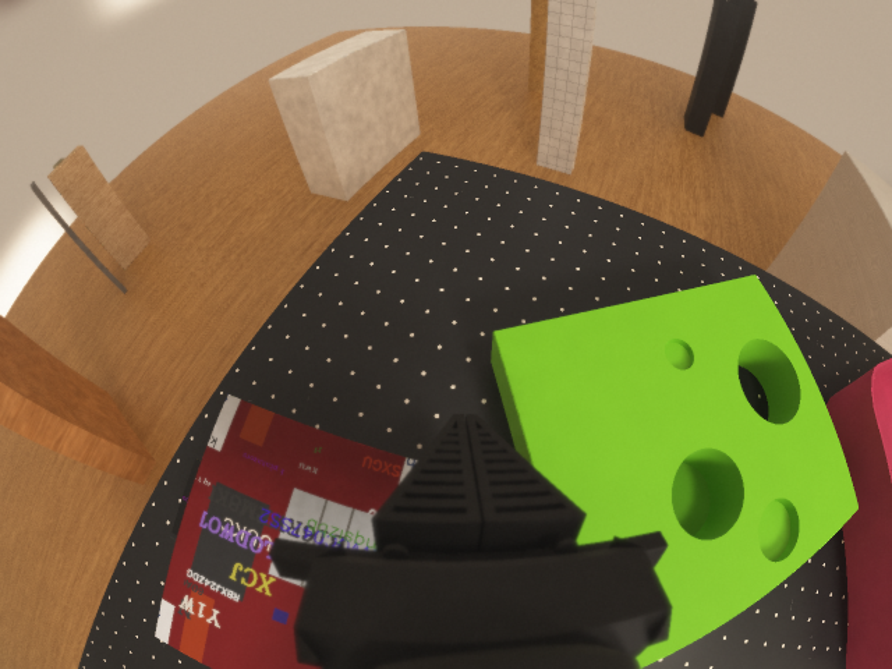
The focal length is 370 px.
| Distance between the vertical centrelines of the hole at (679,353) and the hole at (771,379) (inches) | 2.4 |
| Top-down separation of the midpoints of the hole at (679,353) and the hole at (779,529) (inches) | 4.0 |
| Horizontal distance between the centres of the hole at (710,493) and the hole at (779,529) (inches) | 1.9 |
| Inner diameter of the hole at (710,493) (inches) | 1.6 |
